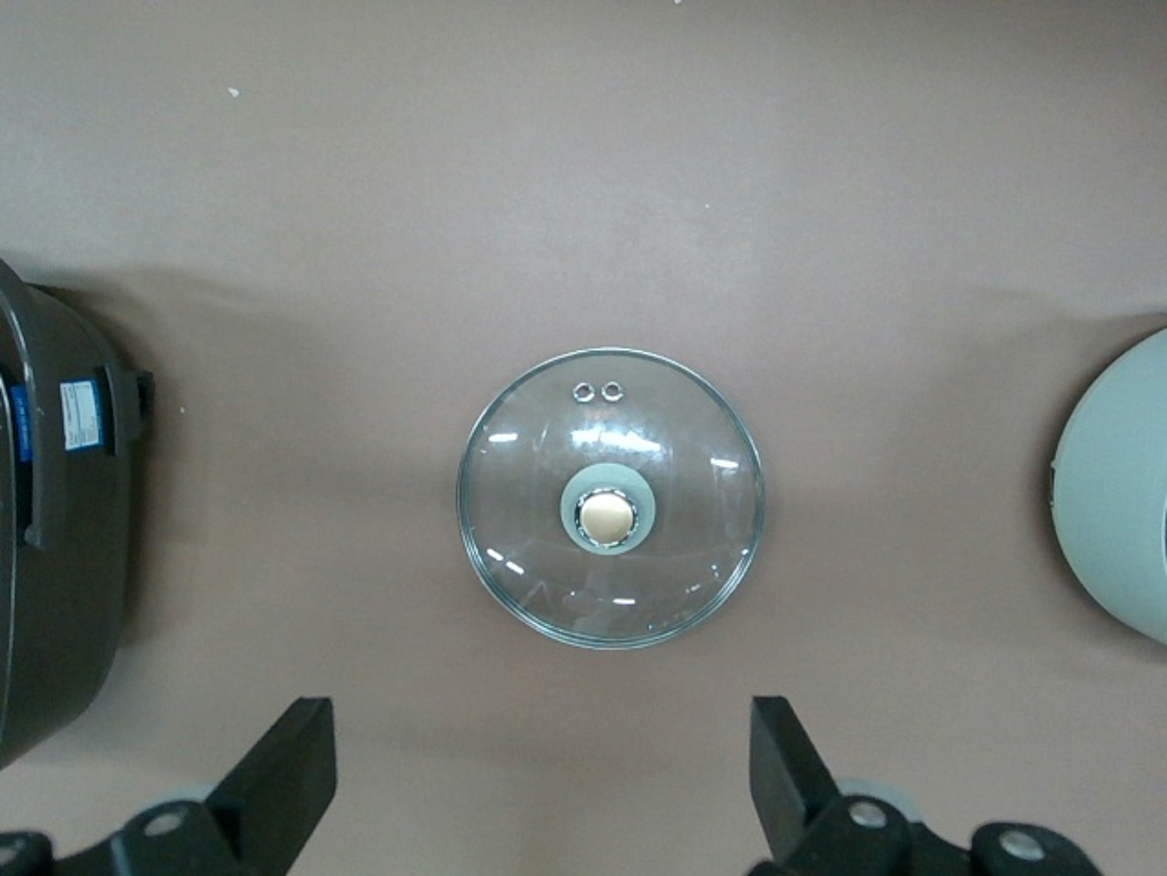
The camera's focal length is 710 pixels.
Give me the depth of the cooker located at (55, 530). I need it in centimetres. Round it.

41cm

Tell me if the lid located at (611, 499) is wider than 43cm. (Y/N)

N

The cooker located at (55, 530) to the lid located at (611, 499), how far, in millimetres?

341mm

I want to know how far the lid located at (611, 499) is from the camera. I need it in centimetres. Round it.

50cm

